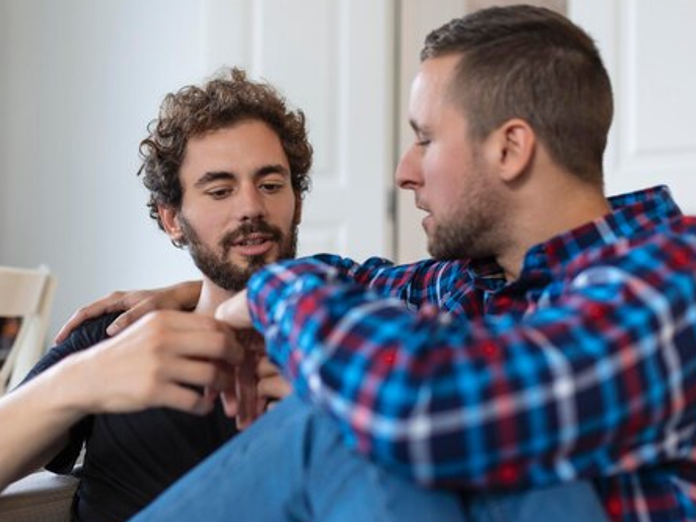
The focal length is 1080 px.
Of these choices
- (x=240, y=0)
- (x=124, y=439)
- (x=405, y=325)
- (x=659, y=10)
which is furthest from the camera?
(x=240, y=0)

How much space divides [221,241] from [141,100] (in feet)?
8.97

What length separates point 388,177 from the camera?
3254 mm

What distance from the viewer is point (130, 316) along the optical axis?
1.36m

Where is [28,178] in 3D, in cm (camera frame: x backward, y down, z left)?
(-462, -35, 136)

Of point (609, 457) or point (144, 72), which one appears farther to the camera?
point (144, 72)

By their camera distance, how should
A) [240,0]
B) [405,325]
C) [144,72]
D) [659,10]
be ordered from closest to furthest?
[405,325] < [659,10] < [240,0] < [144,72]

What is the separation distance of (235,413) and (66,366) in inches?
6.9

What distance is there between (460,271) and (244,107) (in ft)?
1.65

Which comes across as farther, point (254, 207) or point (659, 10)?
point (659, 10)

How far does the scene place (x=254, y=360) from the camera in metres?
1.10

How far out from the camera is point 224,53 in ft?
11.1

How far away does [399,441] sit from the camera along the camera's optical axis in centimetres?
78

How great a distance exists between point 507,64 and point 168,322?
421 mm

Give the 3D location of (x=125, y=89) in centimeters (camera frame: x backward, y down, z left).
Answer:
(-421, -67, 86)

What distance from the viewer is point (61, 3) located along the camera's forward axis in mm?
4502

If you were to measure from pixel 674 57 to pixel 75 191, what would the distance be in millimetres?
2575

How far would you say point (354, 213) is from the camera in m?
3.23

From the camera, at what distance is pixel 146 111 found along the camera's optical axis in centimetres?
410

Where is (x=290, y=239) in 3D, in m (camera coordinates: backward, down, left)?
(-1.62, -0.03, 0.09)

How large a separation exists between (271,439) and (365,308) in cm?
14

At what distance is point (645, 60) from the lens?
2.75 m

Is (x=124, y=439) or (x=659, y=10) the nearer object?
(x=124, y=439)
